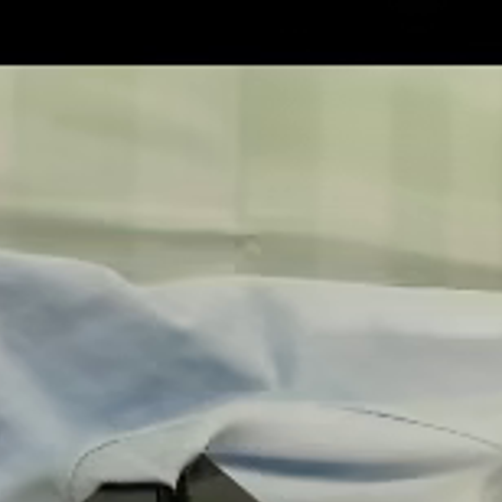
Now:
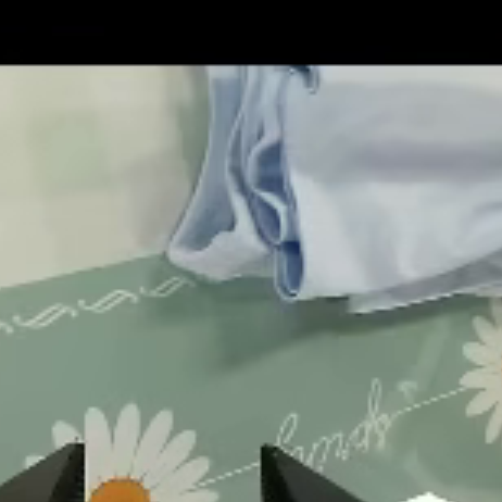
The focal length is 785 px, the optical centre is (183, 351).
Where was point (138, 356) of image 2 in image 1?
out of view
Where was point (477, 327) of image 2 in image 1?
out of view
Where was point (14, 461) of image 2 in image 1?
out of view
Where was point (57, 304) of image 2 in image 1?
out of view
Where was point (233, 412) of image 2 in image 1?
out of view
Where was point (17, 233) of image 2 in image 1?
out of view
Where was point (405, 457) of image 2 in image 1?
out of view
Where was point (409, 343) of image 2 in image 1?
out of view
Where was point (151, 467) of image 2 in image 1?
out of view
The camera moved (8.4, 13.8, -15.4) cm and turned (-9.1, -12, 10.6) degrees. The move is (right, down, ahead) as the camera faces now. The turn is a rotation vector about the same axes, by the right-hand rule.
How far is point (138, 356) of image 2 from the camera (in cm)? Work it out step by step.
Match in image 1: out of view, so can't triangulate
Depth: about 41.5 cm
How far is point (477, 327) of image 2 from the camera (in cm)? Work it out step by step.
Match in image 1: out of view, so can't triangulate
Depth: about 52.3 cm
